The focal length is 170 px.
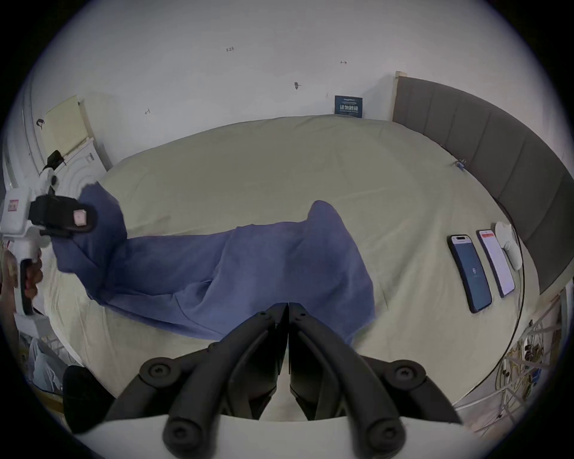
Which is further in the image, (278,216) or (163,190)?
(163,190)

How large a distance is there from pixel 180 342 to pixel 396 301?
27.6 centimetres

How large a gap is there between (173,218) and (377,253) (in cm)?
37.7

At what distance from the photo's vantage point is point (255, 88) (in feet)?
2.359

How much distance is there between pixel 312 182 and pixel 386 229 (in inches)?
6.71

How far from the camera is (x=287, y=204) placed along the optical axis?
298 millimetres

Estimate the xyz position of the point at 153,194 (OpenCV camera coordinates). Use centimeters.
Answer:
(-37.8, -10.0, 37.8)

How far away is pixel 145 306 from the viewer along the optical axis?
0.159m

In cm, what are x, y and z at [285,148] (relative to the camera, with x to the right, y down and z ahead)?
(-0.5, -23.5, 46.0)

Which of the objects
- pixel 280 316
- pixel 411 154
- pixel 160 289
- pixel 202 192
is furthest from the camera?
pixel 411 154

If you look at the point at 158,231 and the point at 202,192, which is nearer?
the point at 158,231

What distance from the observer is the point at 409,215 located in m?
0.257

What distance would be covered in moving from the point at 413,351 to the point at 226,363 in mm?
210

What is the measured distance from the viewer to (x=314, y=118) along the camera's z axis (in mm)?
720

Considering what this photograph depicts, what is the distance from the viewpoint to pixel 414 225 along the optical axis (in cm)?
24.3

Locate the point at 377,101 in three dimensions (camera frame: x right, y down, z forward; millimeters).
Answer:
(557, -792, 750)

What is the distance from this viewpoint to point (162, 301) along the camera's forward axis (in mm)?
165

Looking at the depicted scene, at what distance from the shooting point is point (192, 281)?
0.183 metres

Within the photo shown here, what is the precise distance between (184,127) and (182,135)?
57mm

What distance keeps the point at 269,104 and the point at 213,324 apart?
103.8cm

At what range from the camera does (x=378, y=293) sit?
0.183m

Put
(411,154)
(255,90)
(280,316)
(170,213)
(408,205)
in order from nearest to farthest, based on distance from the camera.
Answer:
(280,316)
(408,205)
(170,213)
(411,154)
(255,90)

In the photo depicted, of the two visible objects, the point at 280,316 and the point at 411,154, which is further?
the point at 411,154
